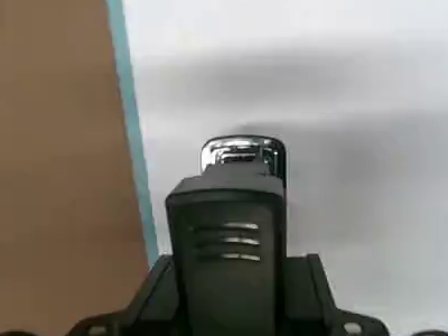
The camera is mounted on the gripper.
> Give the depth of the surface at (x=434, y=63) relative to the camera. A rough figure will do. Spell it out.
Nine inches.
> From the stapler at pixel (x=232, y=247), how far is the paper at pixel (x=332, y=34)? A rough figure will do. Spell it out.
Seven inches.
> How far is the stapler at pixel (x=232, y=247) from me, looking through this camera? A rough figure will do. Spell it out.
Four inches.
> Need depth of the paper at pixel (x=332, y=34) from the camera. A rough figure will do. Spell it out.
Nine inches.
